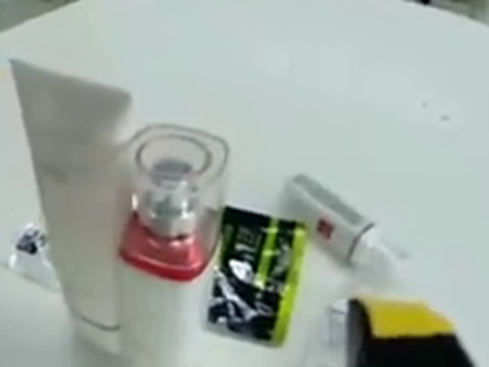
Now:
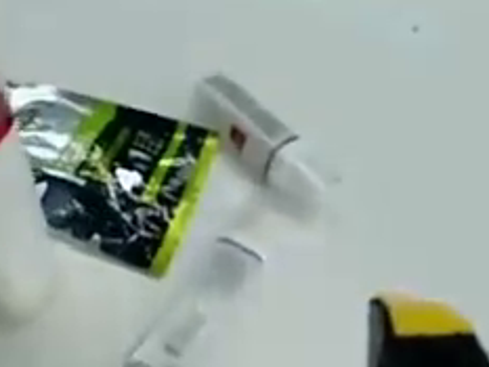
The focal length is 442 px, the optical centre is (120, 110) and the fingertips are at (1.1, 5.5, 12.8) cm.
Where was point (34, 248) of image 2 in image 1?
[192, 331]
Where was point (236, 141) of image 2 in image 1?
[323, 231]
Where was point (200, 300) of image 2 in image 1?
[328, 358]
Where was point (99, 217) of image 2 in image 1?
[219, 302]
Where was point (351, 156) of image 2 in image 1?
[415, 235]
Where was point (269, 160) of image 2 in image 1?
[353, 245]
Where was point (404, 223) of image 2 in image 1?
[459, 284]
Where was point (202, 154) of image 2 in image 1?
[295, 243]
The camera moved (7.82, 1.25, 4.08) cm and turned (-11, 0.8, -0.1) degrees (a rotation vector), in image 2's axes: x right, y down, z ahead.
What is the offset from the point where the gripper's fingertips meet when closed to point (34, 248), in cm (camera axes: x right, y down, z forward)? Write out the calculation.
Match in image 1: (192, 331)
Lens distortion: too large to triangulate
Depth by eye: about 18.6 cm
Right of the camera: about -3.8 cm
Down from the camera: about 6.1 cm
Offset = (right, down, depth) - fingertips = (-3.8, 6.1, 18.6) - (1.1, 5.5, 12.8) = (-4.9, 0.6, 5.8) cm
Between the fingers? no
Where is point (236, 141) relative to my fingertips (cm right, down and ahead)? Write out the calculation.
Match in image 1: (323, 231)
Lens distortion: too large to triangulate
Depth by eye: about 28.5 cm
Right of the camera: about 7.6 cm
Down from the camera: about 2.1 cm
Offset = (right, down, depth) - fingertips = (7.6, 2.1, 28.5) - (1.1, 5.5, 12.8) = (6.5, -3.4, 15.7) cm
Between the fingers? no
